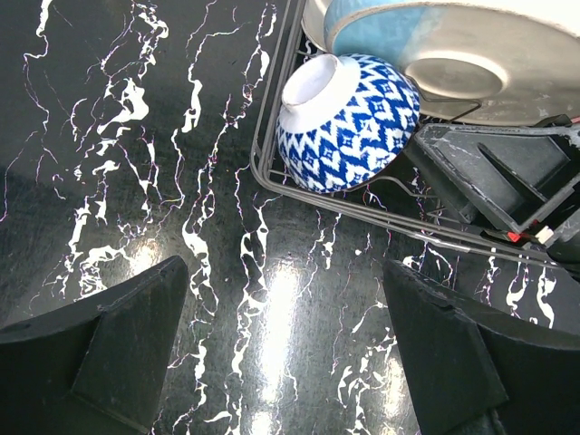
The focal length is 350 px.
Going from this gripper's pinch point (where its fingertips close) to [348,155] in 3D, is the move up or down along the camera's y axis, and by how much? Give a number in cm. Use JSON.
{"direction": "up", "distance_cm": 6.0}

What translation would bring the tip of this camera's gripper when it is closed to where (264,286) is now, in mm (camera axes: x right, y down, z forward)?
(-24, 43, 185)

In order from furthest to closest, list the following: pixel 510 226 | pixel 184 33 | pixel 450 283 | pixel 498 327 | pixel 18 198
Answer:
pixel 450 283, pixel 184 33, pixel 18 198, pixel 510 226, pixel 498 327

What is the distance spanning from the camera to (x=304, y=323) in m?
0.339

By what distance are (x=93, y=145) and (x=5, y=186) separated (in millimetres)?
78

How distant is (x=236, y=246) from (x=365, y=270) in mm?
130

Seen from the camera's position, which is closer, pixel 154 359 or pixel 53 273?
pixel 154 359

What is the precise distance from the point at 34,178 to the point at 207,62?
18.6 centimetres

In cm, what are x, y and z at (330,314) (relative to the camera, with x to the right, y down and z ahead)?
(3.8, 9.1, 34.4)

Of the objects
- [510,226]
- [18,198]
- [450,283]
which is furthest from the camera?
[450,283]

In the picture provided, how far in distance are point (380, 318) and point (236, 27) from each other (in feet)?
1.057

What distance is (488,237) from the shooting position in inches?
9.83

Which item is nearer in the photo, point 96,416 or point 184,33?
point 96,416

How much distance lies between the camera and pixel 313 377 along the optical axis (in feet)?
1.105

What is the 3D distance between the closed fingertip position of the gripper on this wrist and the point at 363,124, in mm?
111

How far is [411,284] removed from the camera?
11.6 centimetres

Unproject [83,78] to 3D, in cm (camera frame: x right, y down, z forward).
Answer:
(-18.7, -12.8, 31.5)

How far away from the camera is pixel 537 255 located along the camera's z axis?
0.394 metres

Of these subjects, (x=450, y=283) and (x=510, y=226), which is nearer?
(x=510, y=226)

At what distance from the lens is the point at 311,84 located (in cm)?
23.0

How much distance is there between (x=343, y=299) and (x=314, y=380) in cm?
8.1

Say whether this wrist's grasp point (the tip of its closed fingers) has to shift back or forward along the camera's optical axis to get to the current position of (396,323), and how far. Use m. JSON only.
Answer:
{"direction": "back", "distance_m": 0.018}

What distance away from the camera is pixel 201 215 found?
0.327 meters

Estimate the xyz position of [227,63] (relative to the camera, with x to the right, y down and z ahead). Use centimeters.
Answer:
(-6.2, -15.2, 34.1)

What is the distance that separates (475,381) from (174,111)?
1.062 ft

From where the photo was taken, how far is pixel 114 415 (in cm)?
8.6

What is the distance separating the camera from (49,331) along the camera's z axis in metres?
0.068
